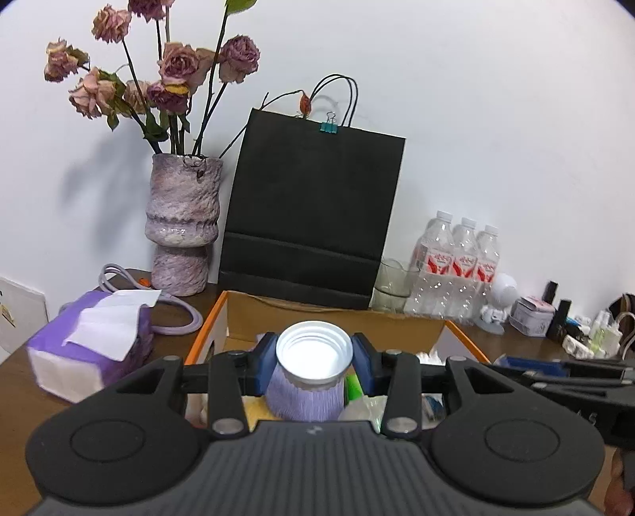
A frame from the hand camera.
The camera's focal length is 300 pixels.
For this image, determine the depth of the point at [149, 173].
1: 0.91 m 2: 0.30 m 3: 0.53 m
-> 3: 0.53 m
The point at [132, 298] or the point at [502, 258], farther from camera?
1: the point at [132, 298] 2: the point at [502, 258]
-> 2: the point at [502, 258]
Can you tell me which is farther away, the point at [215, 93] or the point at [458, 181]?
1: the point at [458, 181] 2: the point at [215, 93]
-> 1: the point at [458, 181]
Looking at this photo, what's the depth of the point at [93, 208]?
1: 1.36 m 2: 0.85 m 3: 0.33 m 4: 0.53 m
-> 4: 0.53 m
